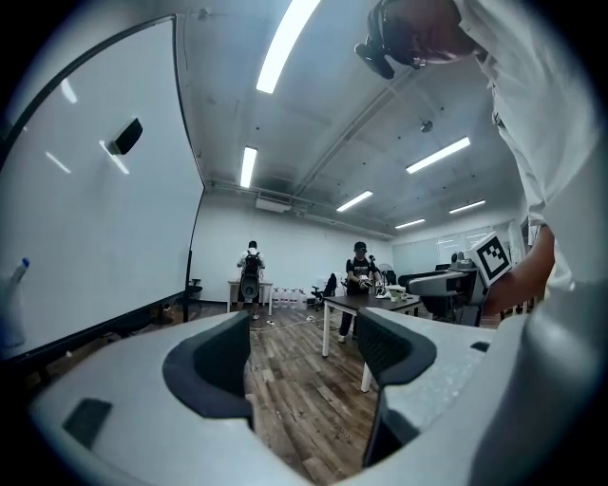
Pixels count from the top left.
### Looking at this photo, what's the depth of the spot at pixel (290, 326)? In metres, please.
2.658 metres

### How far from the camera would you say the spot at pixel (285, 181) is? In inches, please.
157.4 inches

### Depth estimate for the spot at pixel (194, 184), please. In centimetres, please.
88.9 centimetres

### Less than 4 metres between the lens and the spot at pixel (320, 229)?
no

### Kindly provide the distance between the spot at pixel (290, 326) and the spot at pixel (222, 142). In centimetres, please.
407.1 centimetres

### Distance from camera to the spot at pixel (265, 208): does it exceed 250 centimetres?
yes

